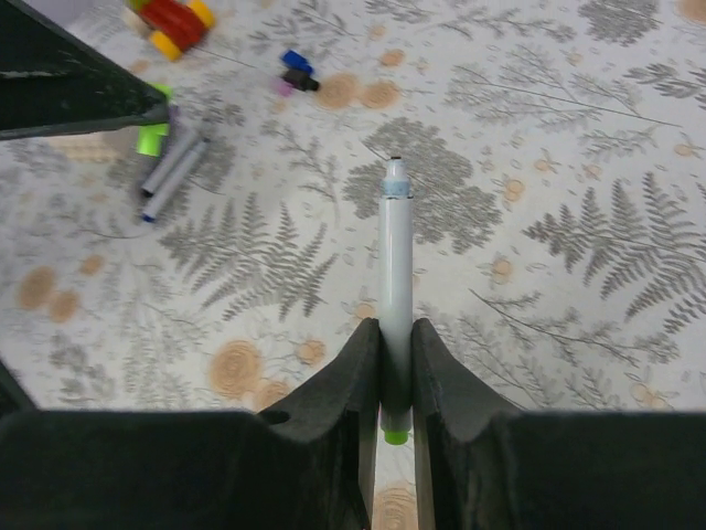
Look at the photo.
Give me the difference in range between point (57, 372) and point (703, 363), the first being farther.
Answer:
It's 14.5 cm deeper.
I need the actual distance from point (57, 372) to point (132, 286), not the on-screen one.
Answer:
Best guess: 8.4 cm.
In terms of distance from the camera, does point (591, 362) exceed point (78, 147)? Write 1 for yes and 0 for no.
Answer:
0
